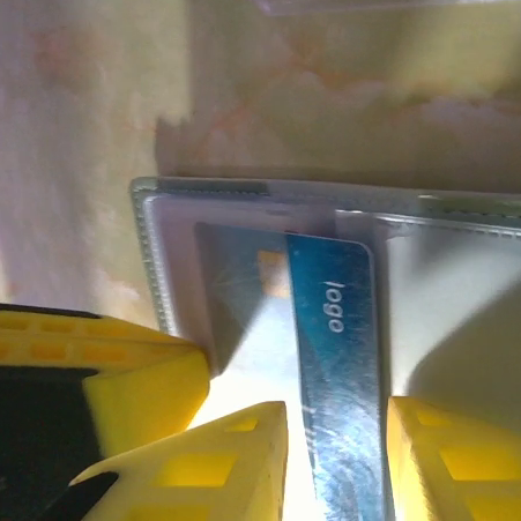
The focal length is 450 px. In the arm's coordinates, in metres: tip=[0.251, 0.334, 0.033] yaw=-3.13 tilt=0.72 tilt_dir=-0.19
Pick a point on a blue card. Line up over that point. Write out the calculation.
Blue card: at (343, 348)
Where the gripper would land: (366, 397)
Gap right in the picture ≈ -0.005 m
Gap up in the picture ≈ 0.011 m
Picture right, in the arm's axes = (cos(yaw), sin(yaw)) = (cos(-3.13), sin(-3.13)) = (-1.000, -0.012)
Picture up, in the arm's axes = (-sin(yaw), cos(yaw)) = (0.012, -1.000)
Move = gap right * picture right + gap up * picture up = -0.005 * (-1.000, -0.012) + 0.011 * (0.012, -1.000) = (0.005, -0.011) m
Target = tip + move = (0.251, 0.334) + (0.005, -0.011) = (0.256, 0.323) m
Distance to move = sqrt(0.005^2 + (-0.011)^2) = 0.012 m
Already lined up (within 0.02 m)? 0.012 < 0.02, so yes
